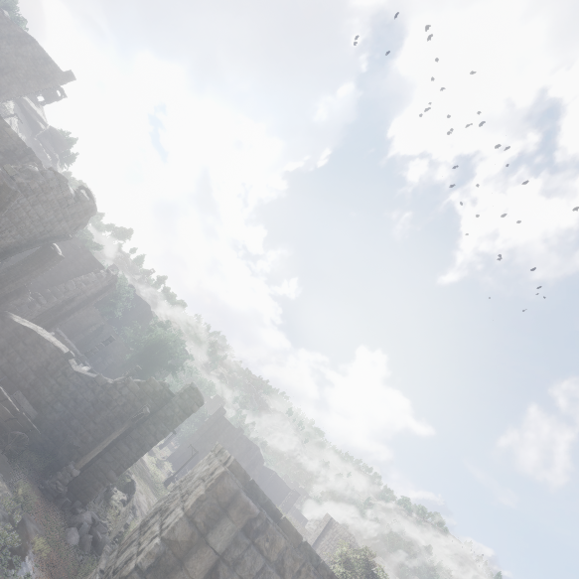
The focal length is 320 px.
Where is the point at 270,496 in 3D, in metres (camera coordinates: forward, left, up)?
(60.01, 3.56, -39.32)

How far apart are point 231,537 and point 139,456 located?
11113 mm

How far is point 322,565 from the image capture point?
8058 mm

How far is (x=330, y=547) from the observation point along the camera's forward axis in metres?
41.5

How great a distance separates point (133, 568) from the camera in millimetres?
6758

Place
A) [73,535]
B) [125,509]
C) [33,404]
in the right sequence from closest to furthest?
[73,535], [33,404], [125,509]

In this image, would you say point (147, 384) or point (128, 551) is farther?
point (147, 384)

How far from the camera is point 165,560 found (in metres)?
6.95

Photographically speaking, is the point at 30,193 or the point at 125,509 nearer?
the point at 30,193

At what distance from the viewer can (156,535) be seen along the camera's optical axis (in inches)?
289

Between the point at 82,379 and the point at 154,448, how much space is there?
146ft

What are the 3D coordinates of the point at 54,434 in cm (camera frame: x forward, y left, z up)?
(1517, 1107, -684)

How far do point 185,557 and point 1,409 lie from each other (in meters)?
10.0

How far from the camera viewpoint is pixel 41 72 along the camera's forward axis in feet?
152

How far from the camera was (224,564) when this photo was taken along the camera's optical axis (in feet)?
24.0

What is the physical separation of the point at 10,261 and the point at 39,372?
1324 centimetres

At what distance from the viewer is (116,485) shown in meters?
22.3

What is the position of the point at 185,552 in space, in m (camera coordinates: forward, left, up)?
(7.11, 2.33, -5.90)

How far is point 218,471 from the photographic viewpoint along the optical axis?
8050 mm

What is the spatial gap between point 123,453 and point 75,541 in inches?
153

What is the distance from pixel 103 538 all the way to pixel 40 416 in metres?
6.16

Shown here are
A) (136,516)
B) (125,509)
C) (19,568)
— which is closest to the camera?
(19,568)

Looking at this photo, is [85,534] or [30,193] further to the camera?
[85,534]
